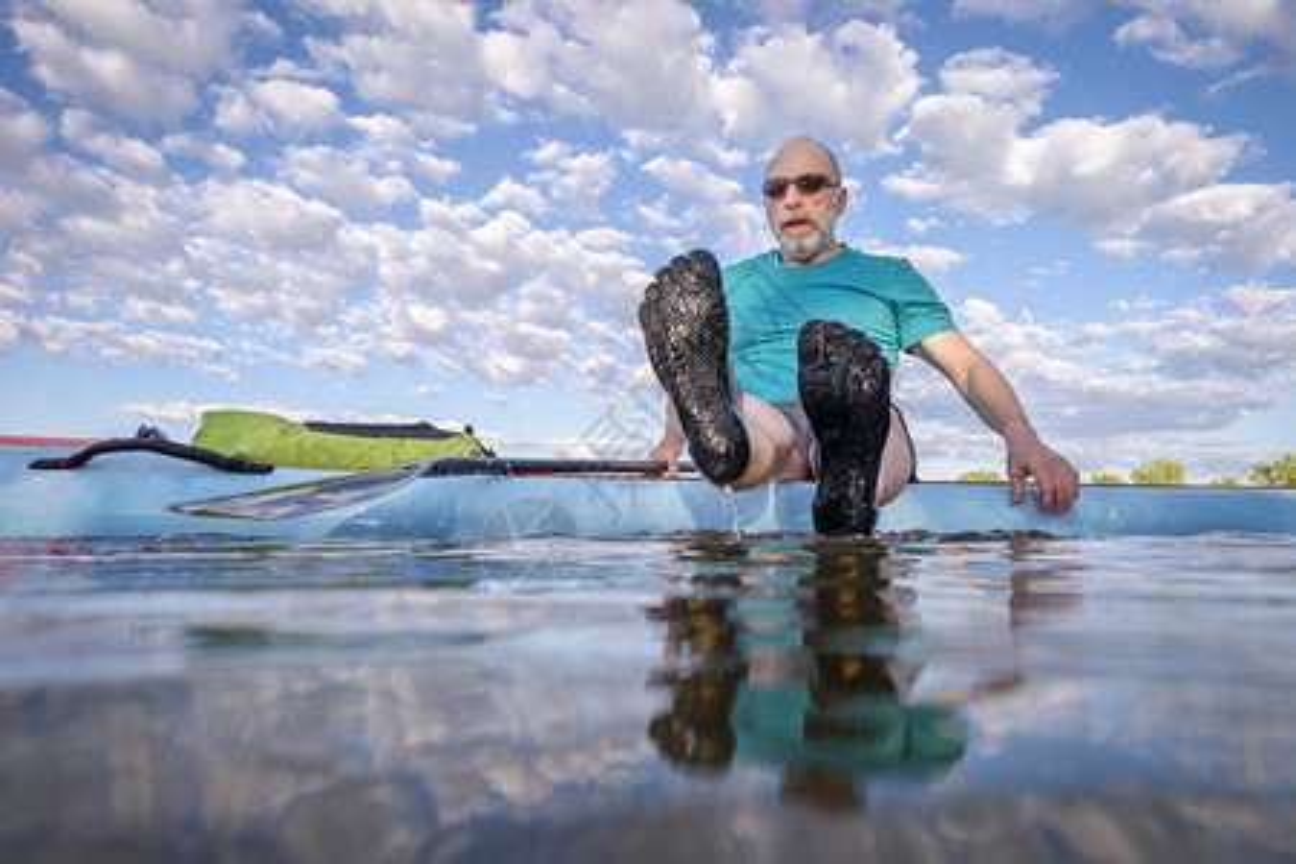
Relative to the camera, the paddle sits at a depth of 6.8 feet.
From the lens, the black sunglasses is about 7.2 feet away.
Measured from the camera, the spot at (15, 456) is 6.9 feet away.
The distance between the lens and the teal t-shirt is 7.1 feet.
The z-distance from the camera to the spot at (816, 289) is 7.2 feet.
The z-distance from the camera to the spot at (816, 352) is 5.3 feet.
